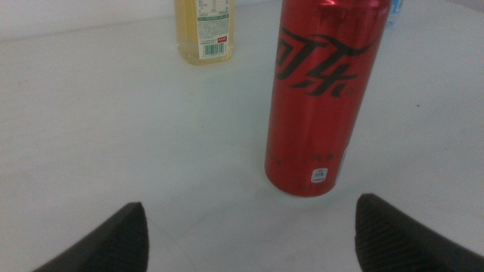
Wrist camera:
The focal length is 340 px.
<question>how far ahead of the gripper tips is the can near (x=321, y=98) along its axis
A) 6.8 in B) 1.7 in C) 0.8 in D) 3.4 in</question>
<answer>D</answer>
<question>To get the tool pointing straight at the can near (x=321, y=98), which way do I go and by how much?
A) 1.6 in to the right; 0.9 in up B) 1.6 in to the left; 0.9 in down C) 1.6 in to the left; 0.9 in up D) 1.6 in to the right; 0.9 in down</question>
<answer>A</answer>
